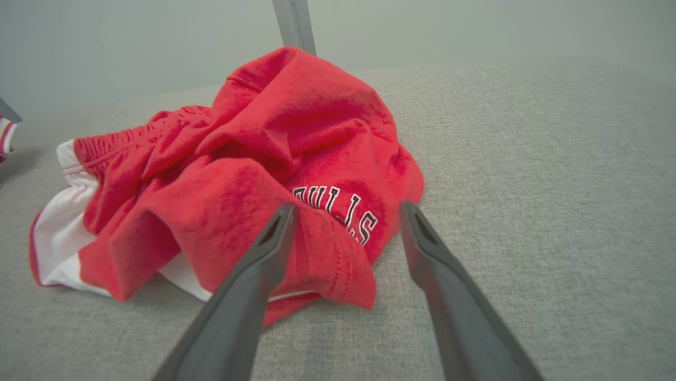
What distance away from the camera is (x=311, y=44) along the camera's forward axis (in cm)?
58.4

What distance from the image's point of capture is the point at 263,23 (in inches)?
21.57

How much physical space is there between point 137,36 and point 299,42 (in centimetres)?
37.6

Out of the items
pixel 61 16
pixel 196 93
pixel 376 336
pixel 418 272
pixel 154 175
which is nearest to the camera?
pixel 418 272

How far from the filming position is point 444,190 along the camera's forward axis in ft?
0.564

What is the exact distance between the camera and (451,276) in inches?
2.87

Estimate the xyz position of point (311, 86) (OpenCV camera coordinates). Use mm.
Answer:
(-14, -56, 142)

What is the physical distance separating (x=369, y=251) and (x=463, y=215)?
6.5 cm

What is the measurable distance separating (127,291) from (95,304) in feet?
0.187

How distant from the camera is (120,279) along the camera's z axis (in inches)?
4.53

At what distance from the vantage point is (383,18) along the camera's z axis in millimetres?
539

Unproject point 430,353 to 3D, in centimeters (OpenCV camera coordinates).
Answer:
(4.2, 7.4, 11.4)

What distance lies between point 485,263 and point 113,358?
0.658 ft

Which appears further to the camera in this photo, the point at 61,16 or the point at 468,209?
the point at 61,16

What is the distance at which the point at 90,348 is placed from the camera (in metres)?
0.131

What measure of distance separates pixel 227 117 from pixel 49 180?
24.1 cm

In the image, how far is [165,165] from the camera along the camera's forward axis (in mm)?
141

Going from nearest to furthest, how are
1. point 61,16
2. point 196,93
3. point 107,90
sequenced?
point 196,93, point 61,16, point 107,90

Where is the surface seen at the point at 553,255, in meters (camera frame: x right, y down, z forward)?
(0.116, 0.036, 0.135)

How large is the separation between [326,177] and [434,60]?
0.575 metres

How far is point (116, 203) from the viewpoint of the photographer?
0.483 ft

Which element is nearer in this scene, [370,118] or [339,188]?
[339,188]

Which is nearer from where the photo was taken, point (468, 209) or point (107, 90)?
point (468, 209)
